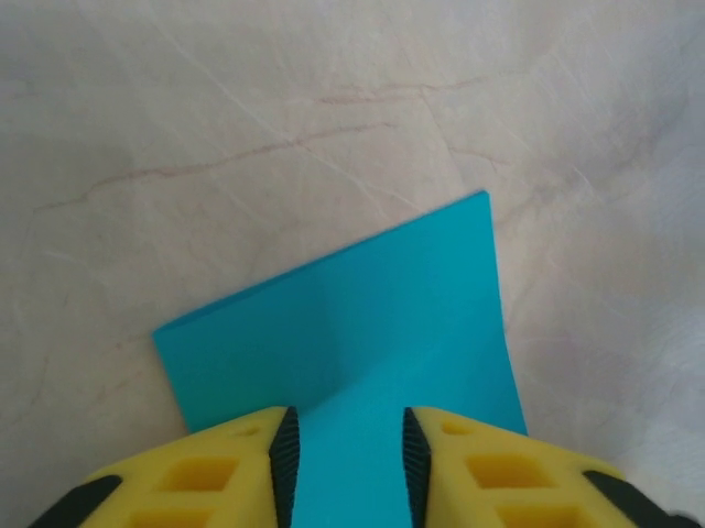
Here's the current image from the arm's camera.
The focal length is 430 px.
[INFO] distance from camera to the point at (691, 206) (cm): 21.6
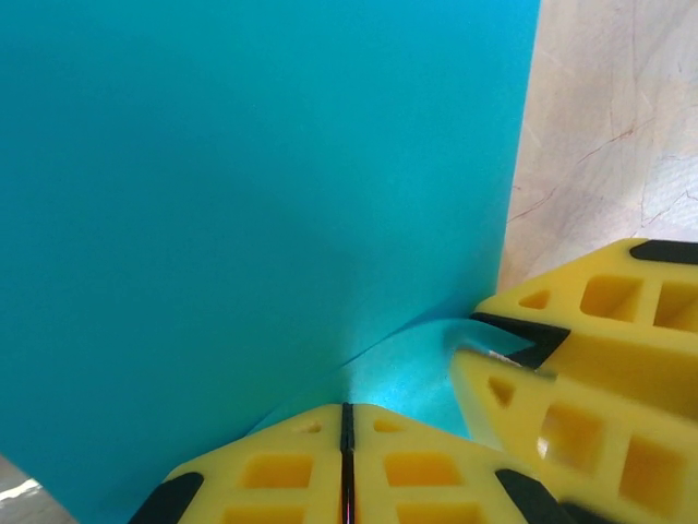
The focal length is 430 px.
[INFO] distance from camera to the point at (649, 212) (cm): 15.7
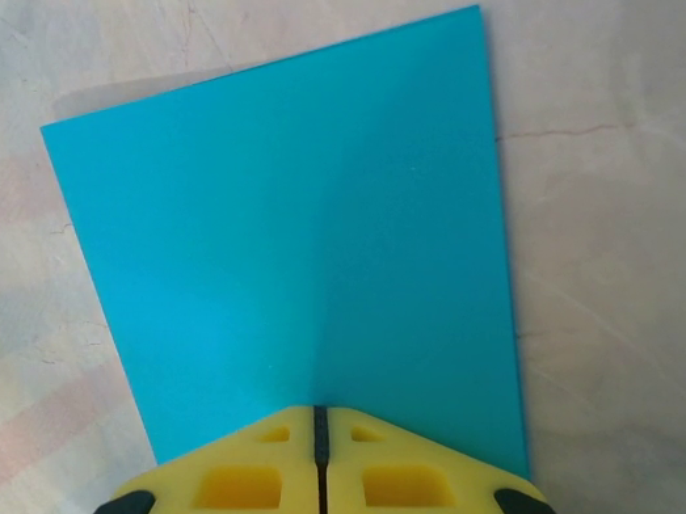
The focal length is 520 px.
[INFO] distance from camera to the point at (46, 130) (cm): 10.4
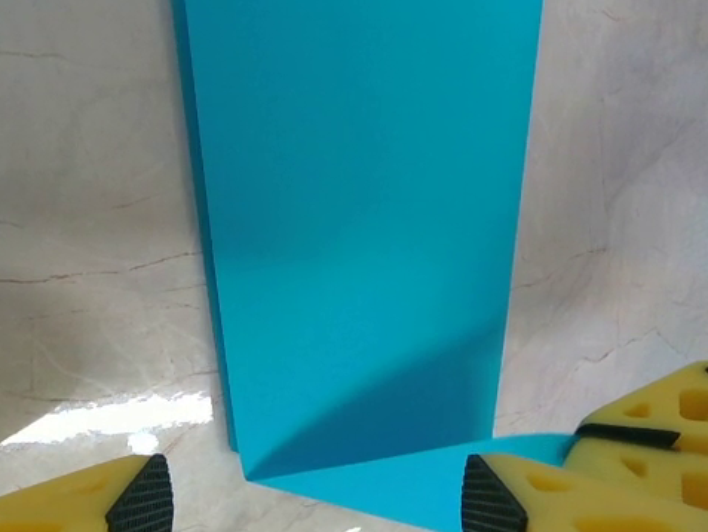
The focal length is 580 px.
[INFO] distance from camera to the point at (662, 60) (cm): 20.8
